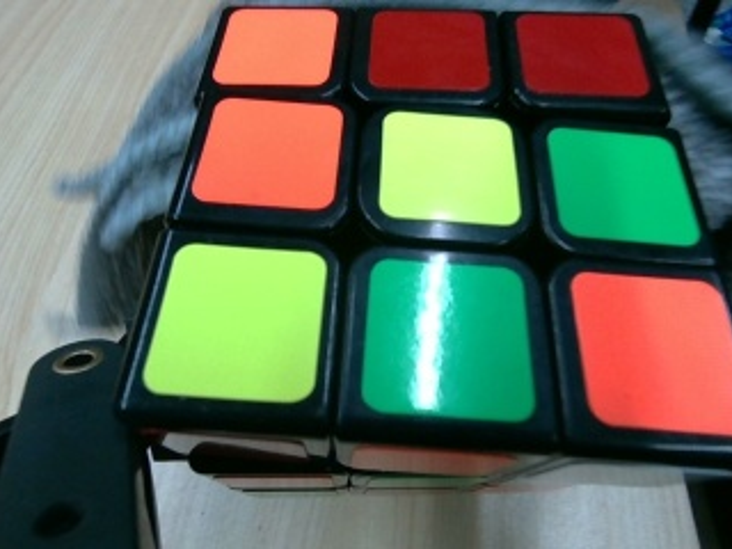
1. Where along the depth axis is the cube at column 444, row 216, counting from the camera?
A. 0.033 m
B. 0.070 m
B
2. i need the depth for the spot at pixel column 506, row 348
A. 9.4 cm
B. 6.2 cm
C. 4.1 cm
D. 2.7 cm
B
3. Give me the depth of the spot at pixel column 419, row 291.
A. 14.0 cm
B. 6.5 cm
B
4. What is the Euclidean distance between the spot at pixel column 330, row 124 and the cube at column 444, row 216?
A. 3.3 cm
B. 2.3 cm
B
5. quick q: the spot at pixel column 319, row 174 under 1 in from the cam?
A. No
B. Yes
A
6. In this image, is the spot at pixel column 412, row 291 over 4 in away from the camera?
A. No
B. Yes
A
